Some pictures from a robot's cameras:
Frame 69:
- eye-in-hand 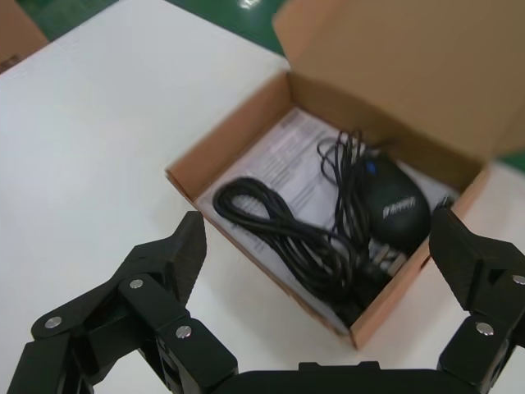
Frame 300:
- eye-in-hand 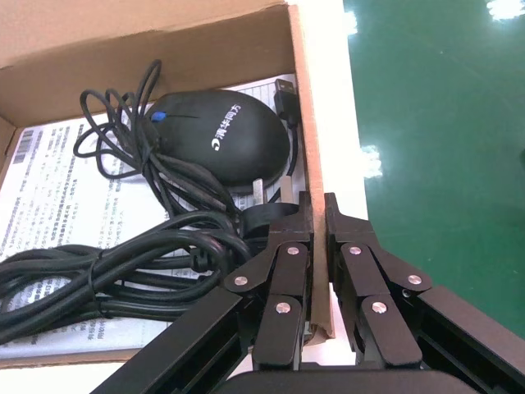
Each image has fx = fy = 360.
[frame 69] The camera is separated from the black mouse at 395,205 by 30.0 centimeters.
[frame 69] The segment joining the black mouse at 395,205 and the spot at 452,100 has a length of 11.3 centimeters.
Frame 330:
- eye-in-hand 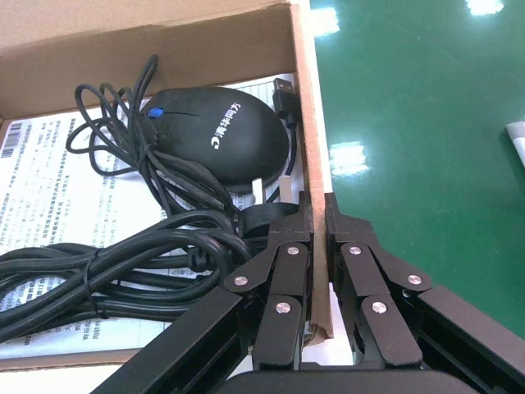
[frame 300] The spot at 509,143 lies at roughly 90.8 centimeters from the camera.
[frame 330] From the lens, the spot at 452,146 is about 91.4 centimeters away.
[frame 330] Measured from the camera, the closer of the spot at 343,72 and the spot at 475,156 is the spot at 475,156.
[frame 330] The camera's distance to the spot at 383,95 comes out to 100.9 centimeters.
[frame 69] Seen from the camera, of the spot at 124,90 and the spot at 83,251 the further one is the spot at 124,90.
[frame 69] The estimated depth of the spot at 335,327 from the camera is 29.2 centimeters.
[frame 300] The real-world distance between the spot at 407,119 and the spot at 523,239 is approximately 43.8 centimeters.
